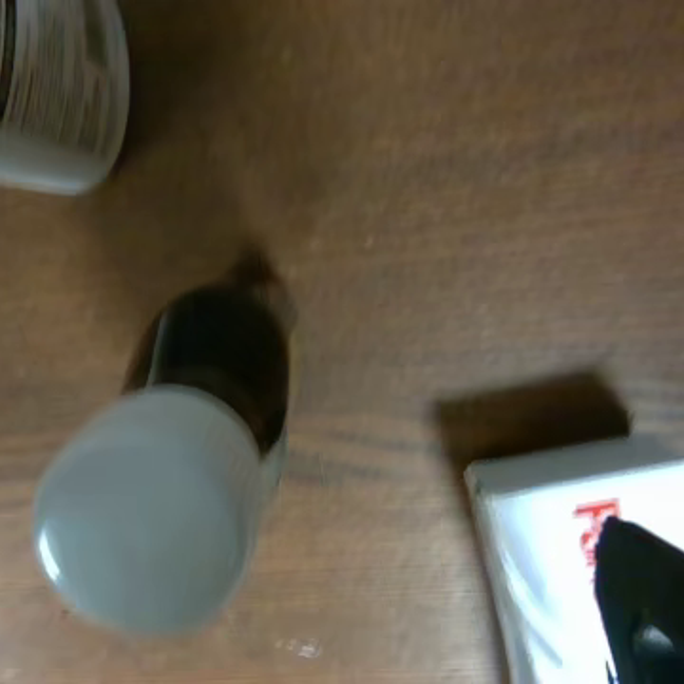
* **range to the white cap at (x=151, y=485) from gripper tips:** 3 cm.
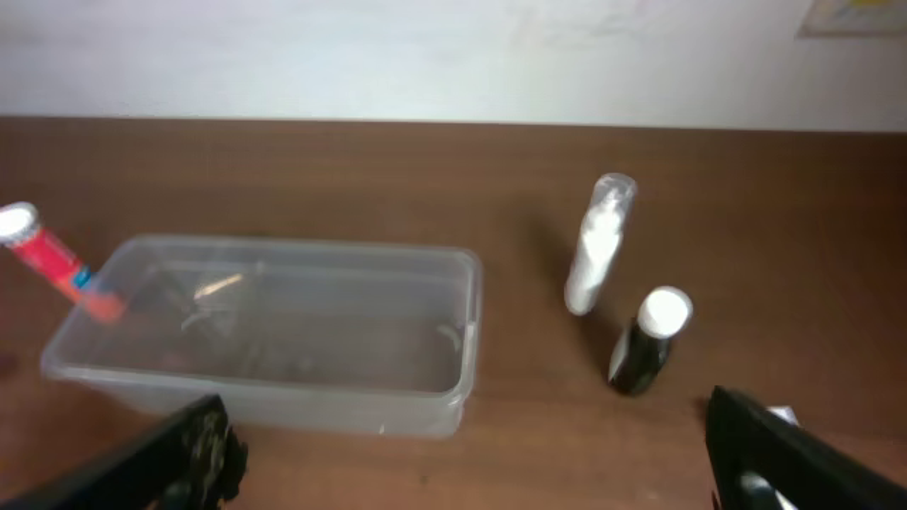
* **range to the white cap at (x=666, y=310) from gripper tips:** 28 cm.
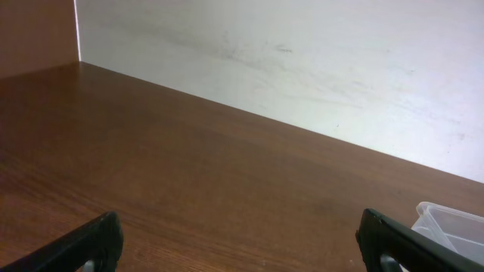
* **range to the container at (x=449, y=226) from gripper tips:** 32 cm.
